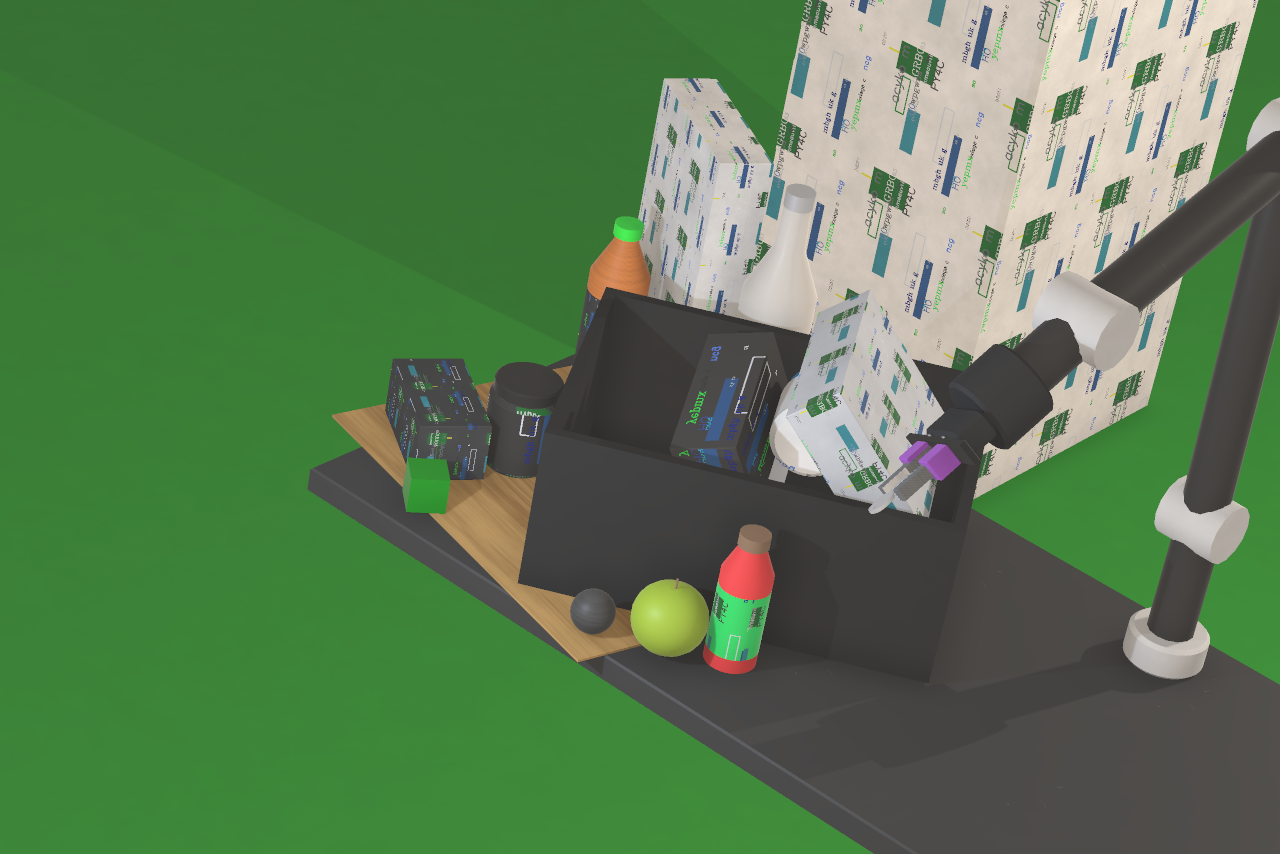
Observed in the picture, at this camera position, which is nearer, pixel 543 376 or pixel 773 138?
pixel 543 376

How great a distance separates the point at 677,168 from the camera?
369.2 cm

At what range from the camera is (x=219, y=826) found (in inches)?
174.55

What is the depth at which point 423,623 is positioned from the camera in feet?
15.991

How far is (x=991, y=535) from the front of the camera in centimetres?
367.2

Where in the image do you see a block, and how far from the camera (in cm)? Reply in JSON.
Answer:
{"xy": [426, 485], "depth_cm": 351.6}

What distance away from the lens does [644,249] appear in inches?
149.25

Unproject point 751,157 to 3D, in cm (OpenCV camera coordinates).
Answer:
(11.0, -26.7, 360.0)

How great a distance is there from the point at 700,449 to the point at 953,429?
521mm

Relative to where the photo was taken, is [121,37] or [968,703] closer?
[968,703]

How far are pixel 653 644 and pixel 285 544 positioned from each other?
5.565 feet

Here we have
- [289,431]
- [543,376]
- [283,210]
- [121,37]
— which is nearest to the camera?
[543,376]

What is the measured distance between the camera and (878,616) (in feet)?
11.147

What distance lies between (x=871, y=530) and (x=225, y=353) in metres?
2.206

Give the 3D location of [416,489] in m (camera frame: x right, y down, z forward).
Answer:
(-0.216, 0.060, 3.516)

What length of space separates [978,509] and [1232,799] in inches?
79.72

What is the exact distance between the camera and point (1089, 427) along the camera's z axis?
5.573 m

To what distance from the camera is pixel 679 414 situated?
3.666 m

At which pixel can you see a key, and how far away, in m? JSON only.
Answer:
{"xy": [883, 500], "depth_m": 2.972}
